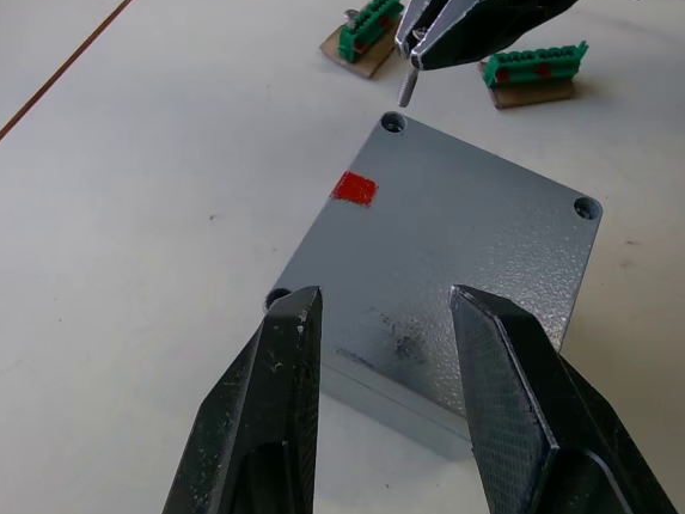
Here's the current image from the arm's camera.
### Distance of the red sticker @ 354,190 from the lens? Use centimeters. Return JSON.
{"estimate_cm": 13.4}

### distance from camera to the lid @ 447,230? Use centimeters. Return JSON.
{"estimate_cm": 13.0}

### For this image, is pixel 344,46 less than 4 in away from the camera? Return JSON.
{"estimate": false}

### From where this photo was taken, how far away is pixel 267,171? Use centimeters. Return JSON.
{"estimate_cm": 20.3}

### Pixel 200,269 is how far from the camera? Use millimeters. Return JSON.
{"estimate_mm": 180}

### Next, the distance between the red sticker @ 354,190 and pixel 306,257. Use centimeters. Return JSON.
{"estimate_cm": 2.5}

